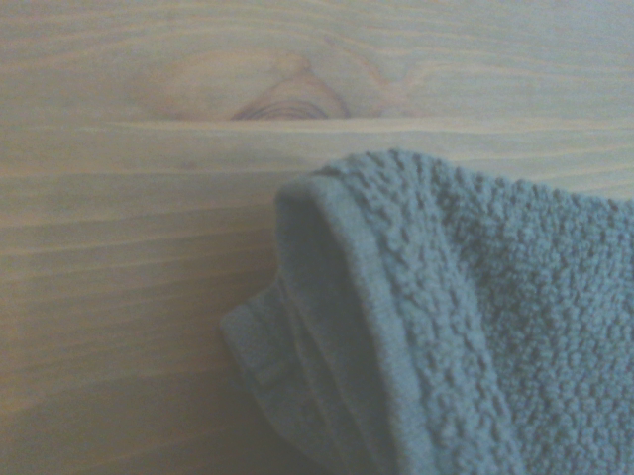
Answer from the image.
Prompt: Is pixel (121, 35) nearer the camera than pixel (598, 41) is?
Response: Yes.

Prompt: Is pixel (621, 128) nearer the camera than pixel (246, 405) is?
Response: No.

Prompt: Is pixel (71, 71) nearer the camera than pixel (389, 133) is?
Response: Yes.

